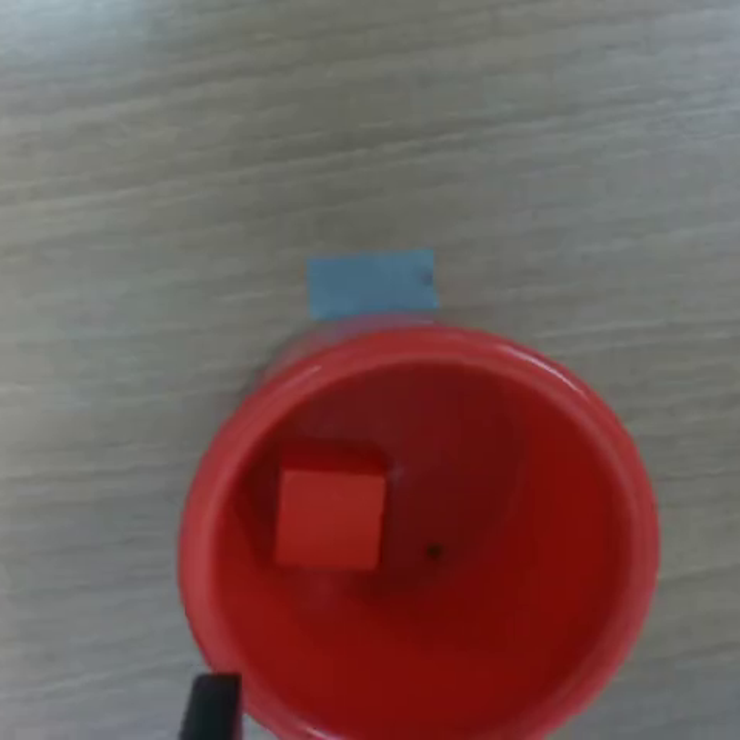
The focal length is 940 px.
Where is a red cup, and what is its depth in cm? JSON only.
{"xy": [498, 609], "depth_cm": 23.4}
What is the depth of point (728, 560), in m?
0.272
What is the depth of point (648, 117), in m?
0.242
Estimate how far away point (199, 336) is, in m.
0.250
